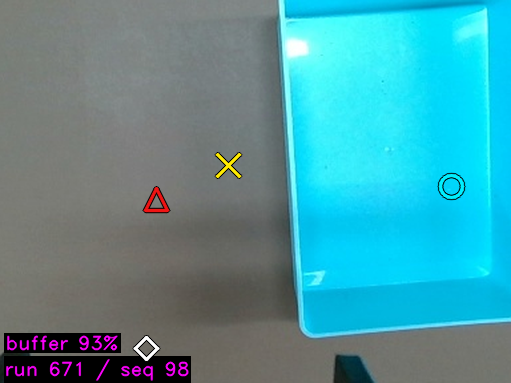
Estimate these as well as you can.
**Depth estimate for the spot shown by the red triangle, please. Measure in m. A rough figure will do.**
0.55 metres

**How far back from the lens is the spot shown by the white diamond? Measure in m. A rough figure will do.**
0.57 metres

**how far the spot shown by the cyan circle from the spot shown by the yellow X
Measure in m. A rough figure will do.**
0.24 metres

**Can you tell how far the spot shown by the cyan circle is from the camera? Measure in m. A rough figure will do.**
0.57 metres

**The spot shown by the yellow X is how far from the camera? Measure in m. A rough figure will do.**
0.55 metres

